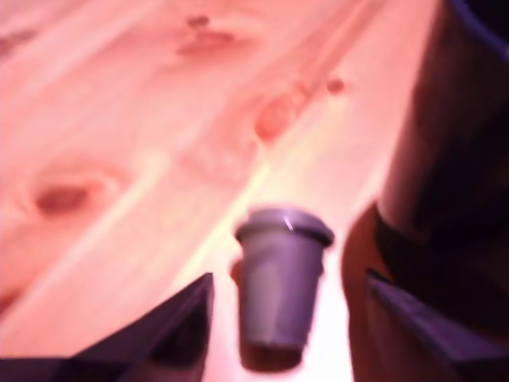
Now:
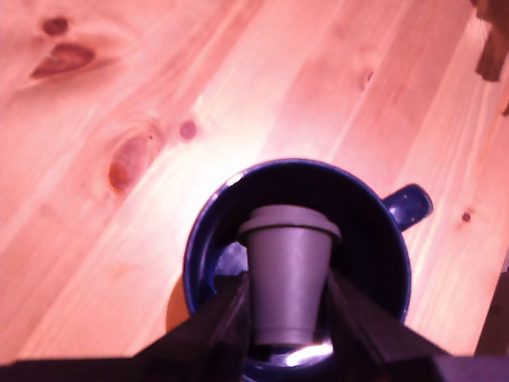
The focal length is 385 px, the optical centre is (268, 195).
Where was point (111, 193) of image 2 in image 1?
[258, 142]
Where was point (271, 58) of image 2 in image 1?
[415, 27]
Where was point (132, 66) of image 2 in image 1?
[271, 43]
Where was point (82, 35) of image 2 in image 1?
[221, 25]
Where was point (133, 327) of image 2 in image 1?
hidden
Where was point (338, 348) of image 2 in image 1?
on the gripper
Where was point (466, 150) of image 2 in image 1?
out of view
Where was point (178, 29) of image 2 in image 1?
[313, 15]
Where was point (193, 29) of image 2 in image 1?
[328, 14]
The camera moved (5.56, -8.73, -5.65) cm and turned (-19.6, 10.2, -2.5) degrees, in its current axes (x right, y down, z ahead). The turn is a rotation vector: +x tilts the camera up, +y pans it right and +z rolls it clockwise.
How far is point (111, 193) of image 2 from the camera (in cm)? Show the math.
Match in image 1: (258, 142)
Lens distortion: small
Without the rotation = (258, 142) rotated by (19.6, -10.2, 2.5) degrees = (188, -10)
Shift in y = -10 - 193 = -203 px
Pixels from centre = -10 - 195 = -205 px
Depth = (focal length * move down - pixels from centre * move ahead) / shift = (385 * (-8.73) - (-205) * (-5.65)) / (-203) = (-3361.05 - 1158.25) / (-203) = -4519.3 / (-203) = 22.3 cm
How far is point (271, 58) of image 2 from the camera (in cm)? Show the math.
Match in image 1: (415, 27)
Lens distortion: small
Without the rotation = (415, 27) rotated by (19.6, -10.2, 2.5) degrees = (377, -141)
Shift in y = -141 - 58 = -199 px
Pixels from centre = -141 - 195 = -336 px
Depth = (focal length * move down - pixels from centre * move ahead) / shift = (385 * (-8.73) - (-336) * (-5.65)) / (-199) = (-3361.05 - 1898.4) / (-199) = -5259.45 / (-199) = 26.4 cm
